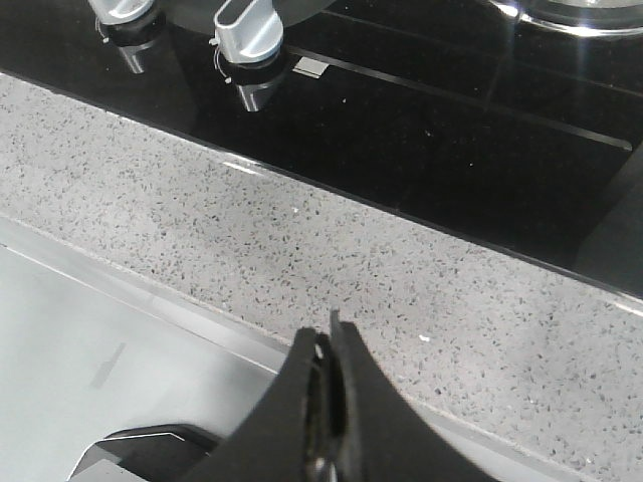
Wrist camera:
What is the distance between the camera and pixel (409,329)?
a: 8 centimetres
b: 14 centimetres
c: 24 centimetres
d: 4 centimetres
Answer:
c
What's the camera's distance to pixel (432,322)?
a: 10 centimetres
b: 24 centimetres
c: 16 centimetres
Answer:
b
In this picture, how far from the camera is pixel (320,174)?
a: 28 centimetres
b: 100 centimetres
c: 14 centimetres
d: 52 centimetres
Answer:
a
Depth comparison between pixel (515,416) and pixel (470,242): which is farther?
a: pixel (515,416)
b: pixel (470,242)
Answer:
b
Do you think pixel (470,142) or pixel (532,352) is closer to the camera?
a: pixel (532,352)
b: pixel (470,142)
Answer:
a
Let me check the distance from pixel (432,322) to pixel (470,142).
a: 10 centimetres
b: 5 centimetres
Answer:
a
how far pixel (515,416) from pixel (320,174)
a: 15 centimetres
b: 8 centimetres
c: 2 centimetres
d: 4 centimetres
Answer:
a
